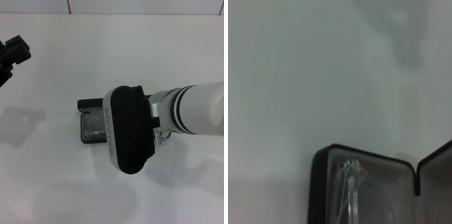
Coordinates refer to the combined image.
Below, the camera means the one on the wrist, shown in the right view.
> What's the depth to the point at <389, 39>?
(A) 44.6 cm
(B) 104.1 cm
(C) 29.2 cm
(D) 68.2 cm
C
> The point at <435, 79>: less than 10 cm from camera?
(A) Yes
(B) No
B
> Kindly provide the distance between the point at <435, 79> and the point at <362, 88>.
(A) 14.5 cm
(B) 3.6 cm
(C) 1.8 cm
(D) 7.2 cm
D
> Need depth of the point at <362, 88> from the camera.
(A) 26.5 cm
(B) 18.3 cm
A
> Depth to the point at <288, 55>, please.
(A) 70.5 cm
(B) 24.0 cm
(C) 41.2 cm
B
> What's nearer the camera in this picture, the point at <296, 43> or the point at <402, 59>?
(A) the point at <402, 59>
(B) the point at <296, 43>
B
> How far away does the point at <358, 108> sit from the point where this was shot?
(A) 25.9 cm
(B) 41.4 cm
A
